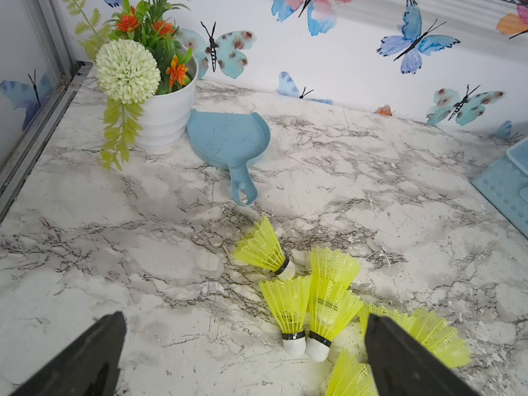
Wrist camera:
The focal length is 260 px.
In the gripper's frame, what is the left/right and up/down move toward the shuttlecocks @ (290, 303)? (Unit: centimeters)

right by 5.2 cm, then down by 15.7 cm

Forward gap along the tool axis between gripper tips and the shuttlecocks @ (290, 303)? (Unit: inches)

5.3 in

